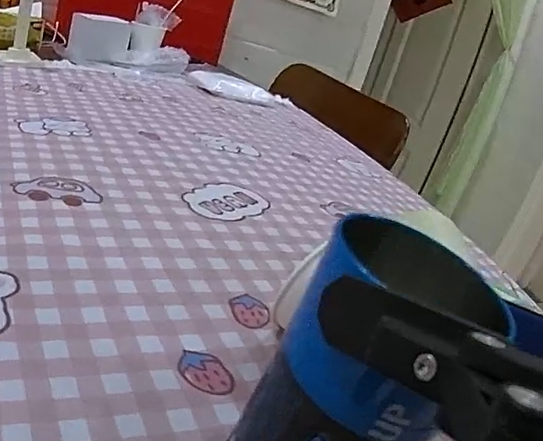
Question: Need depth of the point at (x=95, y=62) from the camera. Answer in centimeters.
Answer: Approximately 82.5 centimeters.

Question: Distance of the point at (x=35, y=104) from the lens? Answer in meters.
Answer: 0.515 meters or so.

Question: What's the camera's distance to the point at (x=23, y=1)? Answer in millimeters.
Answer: Roughly 666 millimeters from the viewpoint.

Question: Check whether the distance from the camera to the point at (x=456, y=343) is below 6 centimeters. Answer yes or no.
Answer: No.

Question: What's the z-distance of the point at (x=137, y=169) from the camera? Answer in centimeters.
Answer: The point at (x=137, y=169) sits about 42.1 centimeters away.

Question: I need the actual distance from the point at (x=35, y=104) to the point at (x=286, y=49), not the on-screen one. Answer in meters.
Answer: Close to 1.133 meters.

